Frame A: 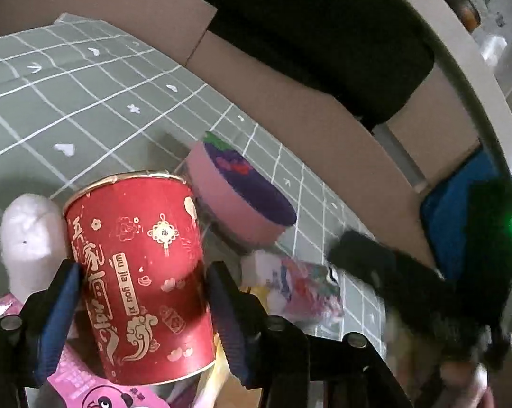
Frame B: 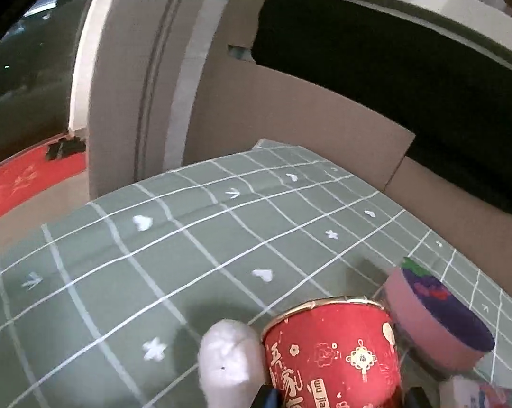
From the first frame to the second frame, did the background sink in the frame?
yes

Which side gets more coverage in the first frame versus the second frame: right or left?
right

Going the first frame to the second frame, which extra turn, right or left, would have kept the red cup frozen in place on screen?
right

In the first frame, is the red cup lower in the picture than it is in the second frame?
no

